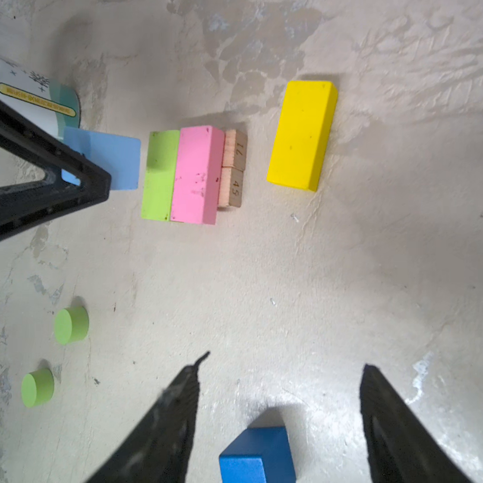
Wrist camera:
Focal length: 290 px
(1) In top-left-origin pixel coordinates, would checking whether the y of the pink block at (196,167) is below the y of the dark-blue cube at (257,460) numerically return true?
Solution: yes
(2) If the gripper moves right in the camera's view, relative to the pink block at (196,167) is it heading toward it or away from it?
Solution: away from it
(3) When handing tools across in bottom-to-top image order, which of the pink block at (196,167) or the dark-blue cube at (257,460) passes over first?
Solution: the dark-blue cube
